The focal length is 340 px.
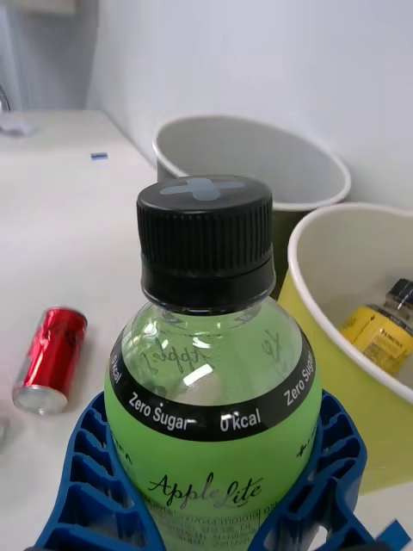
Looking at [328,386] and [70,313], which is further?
[70,313]

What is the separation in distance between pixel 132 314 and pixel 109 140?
53.0 cm

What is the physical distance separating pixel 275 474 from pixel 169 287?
0.194 ft

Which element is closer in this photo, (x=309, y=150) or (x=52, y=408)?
(x=52, y=408)

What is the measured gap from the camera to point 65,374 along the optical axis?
33.9cm

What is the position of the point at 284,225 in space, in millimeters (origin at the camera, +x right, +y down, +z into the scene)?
(69, -44, 296)

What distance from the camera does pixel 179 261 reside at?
8.0cm

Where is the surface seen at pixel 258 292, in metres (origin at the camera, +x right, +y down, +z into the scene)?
(0.014, 0.004, 0.089)

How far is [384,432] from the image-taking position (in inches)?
7.78

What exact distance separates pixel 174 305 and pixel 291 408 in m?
0.042

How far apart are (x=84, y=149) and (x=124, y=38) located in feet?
0.831

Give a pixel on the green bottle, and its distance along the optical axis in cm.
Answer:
(212, 412), 8.4 cm

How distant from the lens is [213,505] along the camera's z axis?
9.2cm

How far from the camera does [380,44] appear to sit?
0.318m

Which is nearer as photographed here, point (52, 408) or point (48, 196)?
point (52, 408)

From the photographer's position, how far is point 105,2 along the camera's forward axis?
0.755m

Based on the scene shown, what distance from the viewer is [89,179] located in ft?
2.190

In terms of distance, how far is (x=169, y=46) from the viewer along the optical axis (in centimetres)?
60.3
